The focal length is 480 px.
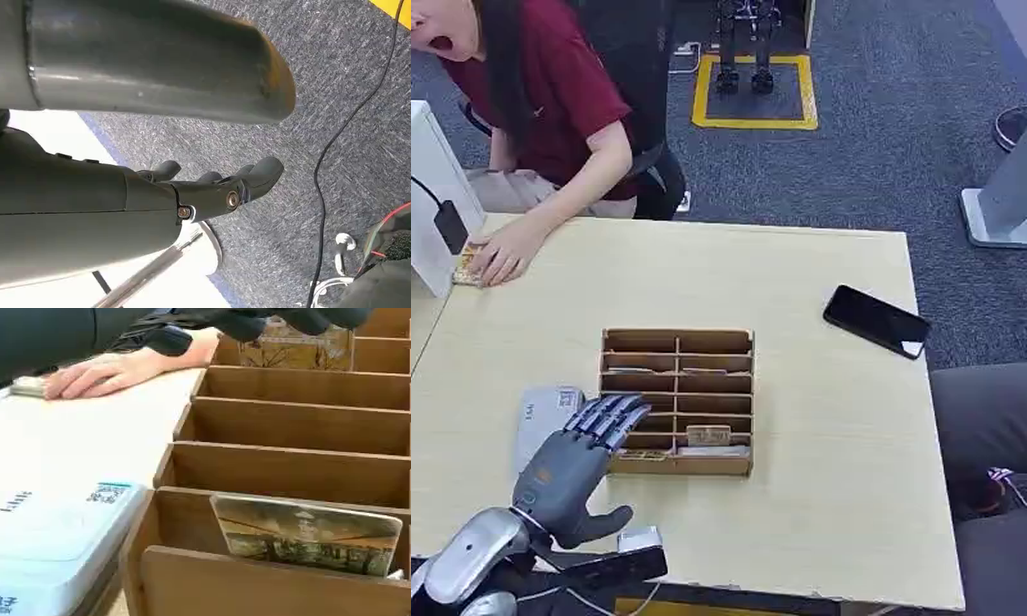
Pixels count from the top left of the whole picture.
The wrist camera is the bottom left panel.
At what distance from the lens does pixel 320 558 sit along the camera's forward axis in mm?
141

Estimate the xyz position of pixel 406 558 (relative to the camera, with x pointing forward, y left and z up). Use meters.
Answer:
(0.144, -0.064, -0.030)

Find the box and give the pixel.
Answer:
(36, 549)

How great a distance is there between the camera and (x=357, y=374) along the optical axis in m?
0.202

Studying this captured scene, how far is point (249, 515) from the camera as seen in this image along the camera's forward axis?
133mm

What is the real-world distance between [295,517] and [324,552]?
20mm

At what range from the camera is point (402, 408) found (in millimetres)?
200

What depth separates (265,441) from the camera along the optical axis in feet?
0.677

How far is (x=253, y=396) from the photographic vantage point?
0.220m

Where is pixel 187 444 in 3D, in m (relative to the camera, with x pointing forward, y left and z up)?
(0.190, 0.006, 0.007)

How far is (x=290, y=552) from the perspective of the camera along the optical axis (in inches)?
5.68

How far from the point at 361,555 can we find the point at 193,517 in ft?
0.223

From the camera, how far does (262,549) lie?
14.7 centimetres
